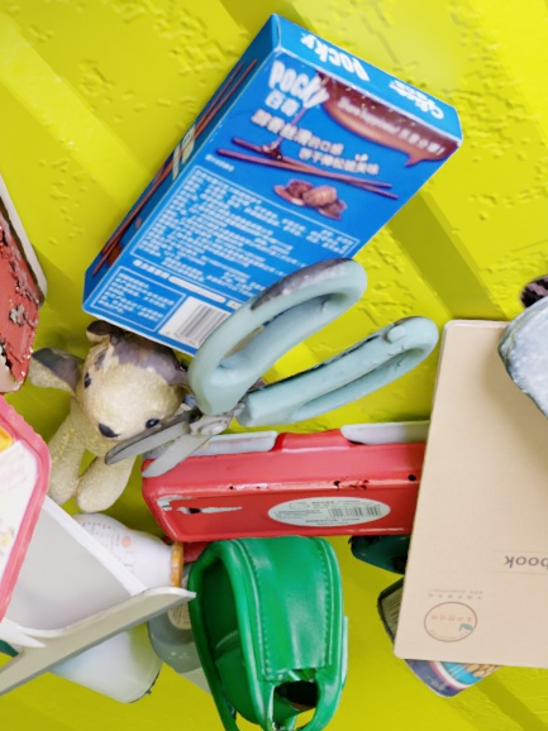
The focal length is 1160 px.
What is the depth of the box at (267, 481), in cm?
66.4
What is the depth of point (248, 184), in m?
0.467
